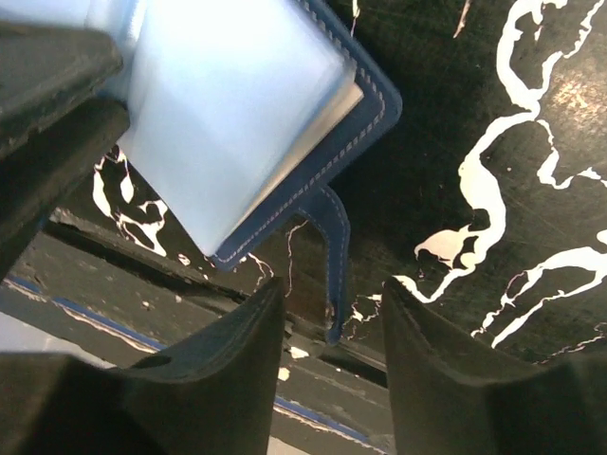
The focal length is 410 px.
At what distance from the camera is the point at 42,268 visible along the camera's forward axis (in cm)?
27.0

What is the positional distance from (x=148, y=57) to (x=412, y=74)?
8.1 cm

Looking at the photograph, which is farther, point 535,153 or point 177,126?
point 177,126

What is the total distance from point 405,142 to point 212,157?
0.064 meters

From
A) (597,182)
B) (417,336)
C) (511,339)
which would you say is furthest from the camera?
(511,339)

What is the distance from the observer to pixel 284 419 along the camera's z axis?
0.283 m

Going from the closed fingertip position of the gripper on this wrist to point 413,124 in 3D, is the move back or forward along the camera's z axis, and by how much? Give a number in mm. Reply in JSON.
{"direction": "back", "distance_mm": 24}

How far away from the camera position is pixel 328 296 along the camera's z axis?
0.186 metres

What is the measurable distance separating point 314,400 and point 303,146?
18.9 centimetres

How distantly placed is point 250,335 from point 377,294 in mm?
96

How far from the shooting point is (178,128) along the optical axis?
5.59 inches

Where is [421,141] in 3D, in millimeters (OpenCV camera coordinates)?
(37, -27, 127)

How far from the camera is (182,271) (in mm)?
221

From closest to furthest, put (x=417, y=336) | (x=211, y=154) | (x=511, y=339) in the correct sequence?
(x=417, y=336), (x=211, y=154), (x=511, y=339)

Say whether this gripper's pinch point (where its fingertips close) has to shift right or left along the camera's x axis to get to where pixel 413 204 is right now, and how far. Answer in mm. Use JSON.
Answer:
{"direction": "right", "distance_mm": 28}

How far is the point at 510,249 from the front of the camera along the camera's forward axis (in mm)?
139

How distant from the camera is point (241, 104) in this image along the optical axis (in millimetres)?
124

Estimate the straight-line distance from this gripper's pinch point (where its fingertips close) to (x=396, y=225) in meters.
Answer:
0.032

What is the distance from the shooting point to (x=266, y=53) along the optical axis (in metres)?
0.111

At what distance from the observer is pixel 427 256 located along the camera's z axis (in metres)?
0.154

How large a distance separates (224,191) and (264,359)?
0.218ft

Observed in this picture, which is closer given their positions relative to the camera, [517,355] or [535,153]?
[535,153]

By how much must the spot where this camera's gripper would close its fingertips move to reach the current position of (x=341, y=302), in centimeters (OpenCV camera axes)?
(0.7, 1.3, 3.5)

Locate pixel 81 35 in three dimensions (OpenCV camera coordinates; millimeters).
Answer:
(-65, -57, 127)

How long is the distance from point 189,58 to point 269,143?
0.111 ft

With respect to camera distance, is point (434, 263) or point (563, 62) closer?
point (563, 62)

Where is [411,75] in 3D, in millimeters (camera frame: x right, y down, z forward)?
(31, -44, 116)
